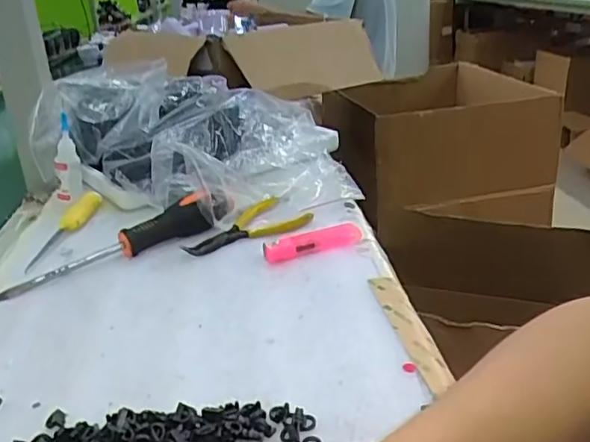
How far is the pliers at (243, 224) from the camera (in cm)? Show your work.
Opposite edges: (182, 248), (312, 213)
True size parallel to the image plane ≈ 11.7 cm
Size in the image = sqrt((312 - 182)^2 + (248 - 213)^2) = 135 px
Focal length ≈ 590 px
Depth = focal length * true size / size in the image = 590 * 11.7 / 135 = 51.1 cm
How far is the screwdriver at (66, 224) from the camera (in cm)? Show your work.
Opposite edges: (97, 193), (25, 273)
True size parallel to the image plane ≈ 9.6 cm
Size in the image = sqrt((97 - 25)^2 + (273 - 193)^2) = 108 px
Depth = focal length * true size / size in the image = 590 * 9.6 / 108 = 52.4 cm
